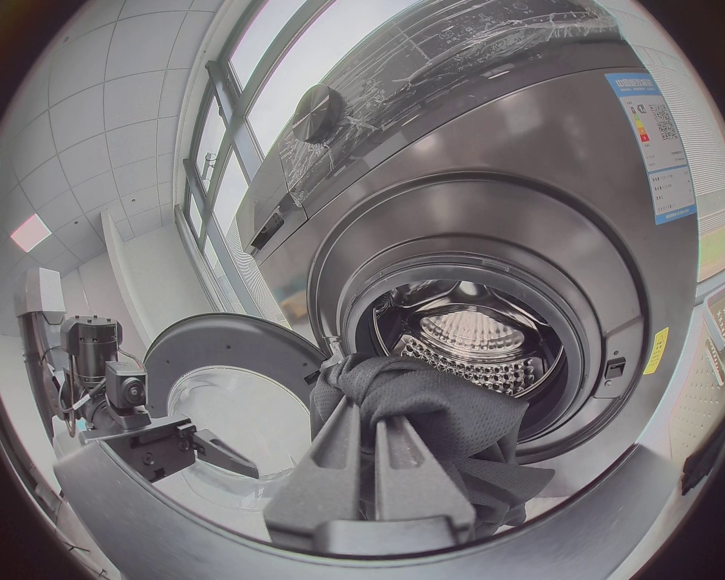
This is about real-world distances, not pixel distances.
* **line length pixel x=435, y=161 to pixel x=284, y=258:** 0.246m
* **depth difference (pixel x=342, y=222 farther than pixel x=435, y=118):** 0.095m
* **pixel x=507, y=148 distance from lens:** 0.094m
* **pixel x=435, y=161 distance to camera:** 0.126m
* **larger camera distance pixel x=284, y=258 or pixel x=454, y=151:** Pixel x=284, y=258
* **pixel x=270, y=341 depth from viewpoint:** 0.289m
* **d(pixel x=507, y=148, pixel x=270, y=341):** 0.359m
